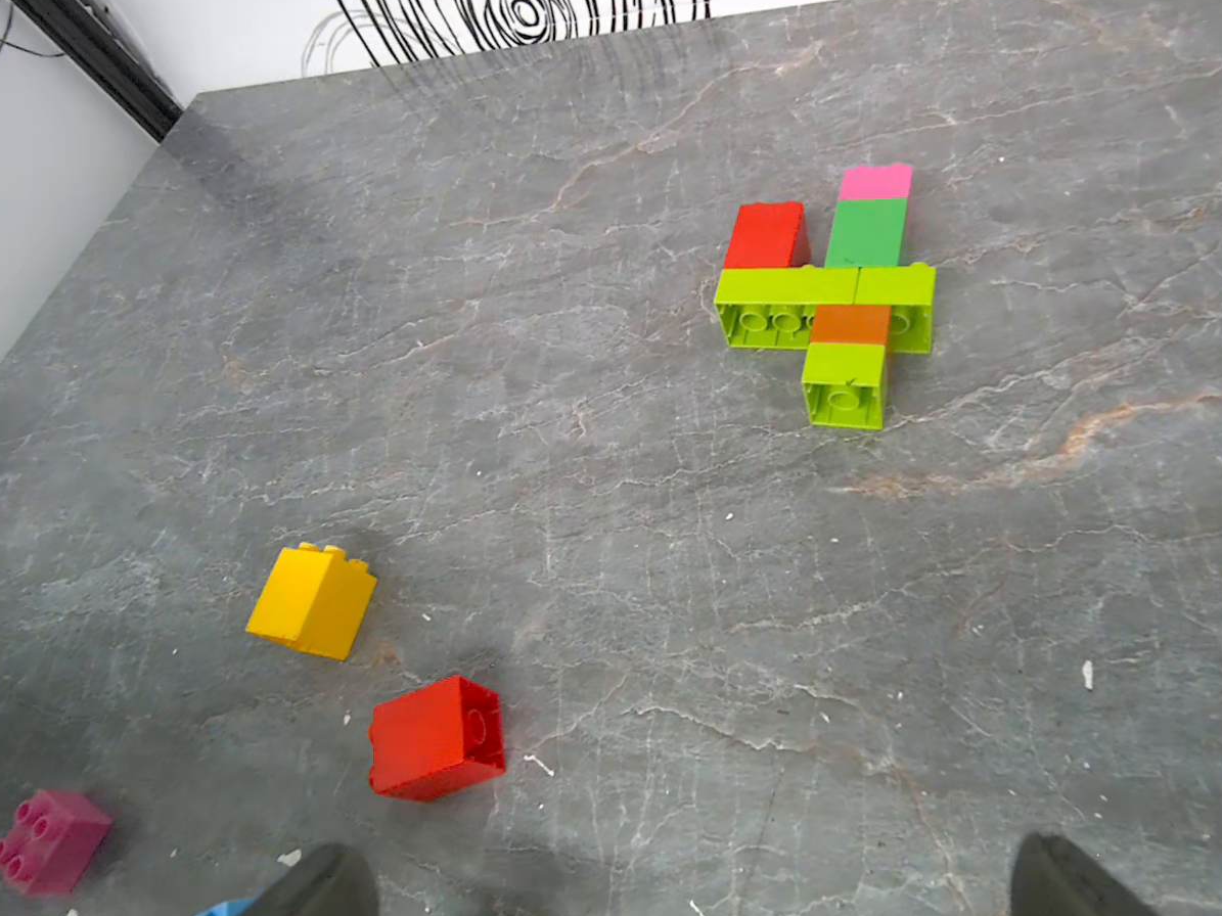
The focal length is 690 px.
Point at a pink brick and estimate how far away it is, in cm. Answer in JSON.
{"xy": [49, 840], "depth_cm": 30.5}
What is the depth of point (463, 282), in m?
0.424
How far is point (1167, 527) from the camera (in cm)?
24.9
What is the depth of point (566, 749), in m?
0.277
